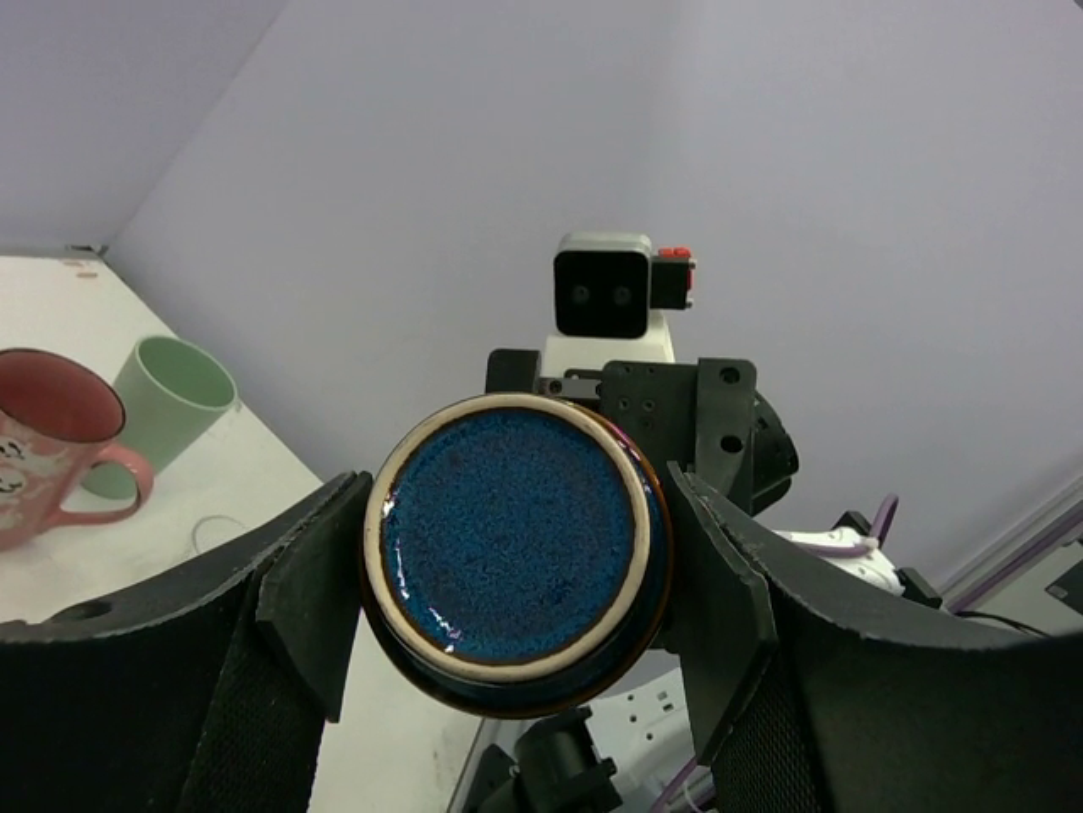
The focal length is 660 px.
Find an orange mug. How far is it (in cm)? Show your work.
Location: (61, 415)
Endpoints: (76, 365), (76, 524)
Span in the image = 524 - 365 = 159 px
Physical span: about 11.4 cm
Distance = focal length * physical span / span in the image = 660 * 11.4 / 159 = 47.3 cm
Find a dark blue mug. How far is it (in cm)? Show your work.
Location: (516, 546)
Endpoints: (516, 393), (516, 715)
Span in the image = 715 - 393 = 322 px
Physical span: about 5.9 cm
Distance = focal length * physical span / span in the image = 660 * 5.9 / 322 = 12.1 cm
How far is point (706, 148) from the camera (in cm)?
72.6
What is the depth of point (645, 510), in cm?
12.2
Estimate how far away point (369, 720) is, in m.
0.59
